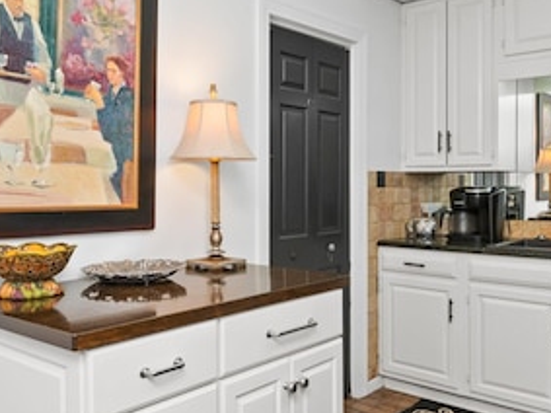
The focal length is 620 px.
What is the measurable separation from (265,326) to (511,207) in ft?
8.51

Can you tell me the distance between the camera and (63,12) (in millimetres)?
2133

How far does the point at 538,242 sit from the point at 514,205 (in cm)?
31

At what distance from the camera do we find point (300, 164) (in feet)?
10.7

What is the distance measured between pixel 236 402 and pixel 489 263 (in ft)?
6.53

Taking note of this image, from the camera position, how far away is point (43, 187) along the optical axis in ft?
6.83

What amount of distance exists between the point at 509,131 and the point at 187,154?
2.15 m

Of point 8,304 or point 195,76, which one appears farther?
point 195,76

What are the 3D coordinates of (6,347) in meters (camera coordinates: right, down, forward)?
(-0.72, 0.38, 1.67)

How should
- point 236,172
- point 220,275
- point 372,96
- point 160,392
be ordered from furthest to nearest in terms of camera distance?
point 372,96
point 236,172
point 220,275
point 160,392

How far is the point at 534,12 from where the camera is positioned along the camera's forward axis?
3.48m

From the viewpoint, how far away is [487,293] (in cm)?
334

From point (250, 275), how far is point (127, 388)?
84cm

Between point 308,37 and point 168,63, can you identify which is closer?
point 168,63

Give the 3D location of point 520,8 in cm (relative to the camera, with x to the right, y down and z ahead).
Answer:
(137, -110, 353)

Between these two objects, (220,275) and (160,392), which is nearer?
(160,392)

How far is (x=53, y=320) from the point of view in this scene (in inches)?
59.8

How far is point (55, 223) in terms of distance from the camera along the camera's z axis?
2115mm

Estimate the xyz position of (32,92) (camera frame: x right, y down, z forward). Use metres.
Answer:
(-0.79, -0.37, 2.04)

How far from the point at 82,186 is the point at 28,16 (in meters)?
0.57

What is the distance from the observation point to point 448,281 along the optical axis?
3.50 meters

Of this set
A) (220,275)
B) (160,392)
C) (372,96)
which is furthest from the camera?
(372,96)

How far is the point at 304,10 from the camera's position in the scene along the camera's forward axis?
10.5 feet
